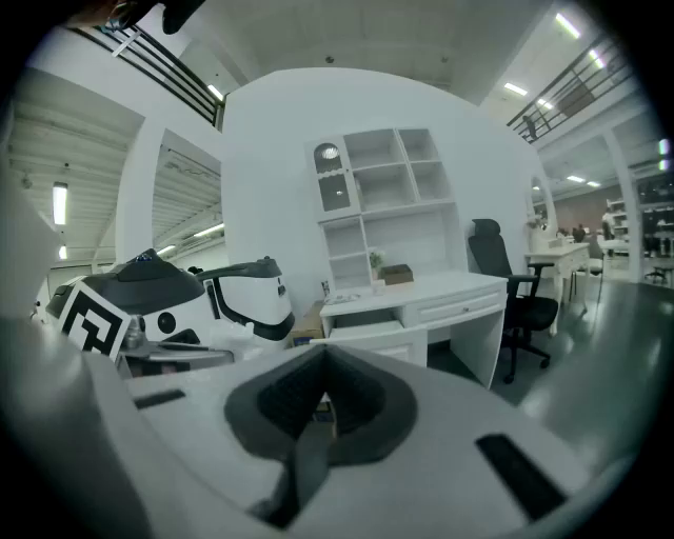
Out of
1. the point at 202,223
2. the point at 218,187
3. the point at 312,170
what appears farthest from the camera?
the point at 202,223

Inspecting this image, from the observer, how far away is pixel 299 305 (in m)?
1.348

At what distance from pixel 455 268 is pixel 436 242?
0.863 feet

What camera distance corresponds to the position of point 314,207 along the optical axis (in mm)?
1010

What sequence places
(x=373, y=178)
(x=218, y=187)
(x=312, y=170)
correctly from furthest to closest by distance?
1. (x=218, y=187)
2. (x=373, y=178)
3. (x=312, y=170)

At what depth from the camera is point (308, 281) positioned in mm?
1319

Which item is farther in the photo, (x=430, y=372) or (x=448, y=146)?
(x=448, y=146)

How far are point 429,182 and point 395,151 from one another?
391 millimetres

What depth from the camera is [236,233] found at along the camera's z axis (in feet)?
4.468

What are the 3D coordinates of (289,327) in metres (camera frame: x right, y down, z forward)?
(-0.298, 0.384, 0.988)

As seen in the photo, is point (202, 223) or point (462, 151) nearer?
point (462, 151)

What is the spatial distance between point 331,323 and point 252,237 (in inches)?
42.29

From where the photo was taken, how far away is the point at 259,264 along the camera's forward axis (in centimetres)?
89.0

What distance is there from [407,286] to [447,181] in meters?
0.818

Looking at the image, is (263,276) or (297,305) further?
(297,305)

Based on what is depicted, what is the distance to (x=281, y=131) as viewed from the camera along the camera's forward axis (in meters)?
1.212

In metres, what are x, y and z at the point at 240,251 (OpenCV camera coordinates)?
(-0.887, -0.173, 1.373)

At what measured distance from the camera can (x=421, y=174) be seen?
109.1 cm

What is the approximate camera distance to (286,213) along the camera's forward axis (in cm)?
128.6

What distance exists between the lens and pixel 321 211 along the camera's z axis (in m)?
1.005

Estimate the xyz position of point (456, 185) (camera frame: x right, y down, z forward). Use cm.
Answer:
(107.3, -73.7, 110.7)

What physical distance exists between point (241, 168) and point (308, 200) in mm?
818

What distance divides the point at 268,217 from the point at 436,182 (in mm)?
1428
